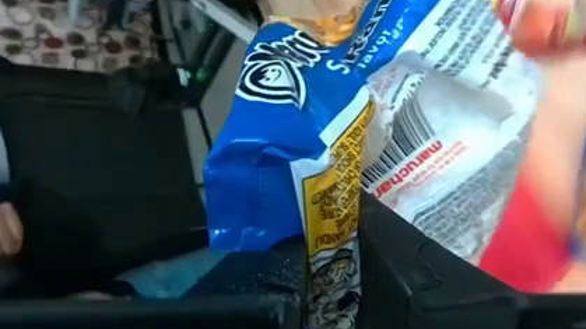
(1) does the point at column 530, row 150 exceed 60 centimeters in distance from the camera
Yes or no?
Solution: no
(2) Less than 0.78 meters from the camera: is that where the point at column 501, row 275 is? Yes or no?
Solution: yes
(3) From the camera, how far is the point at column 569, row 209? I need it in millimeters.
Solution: 368
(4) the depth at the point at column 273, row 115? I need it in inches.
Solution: 3.6
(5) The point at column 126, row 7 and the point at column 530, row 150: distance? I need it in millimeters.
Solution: 2605
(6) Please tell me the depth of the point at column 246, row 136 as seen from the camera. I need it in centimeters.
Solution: 8.6
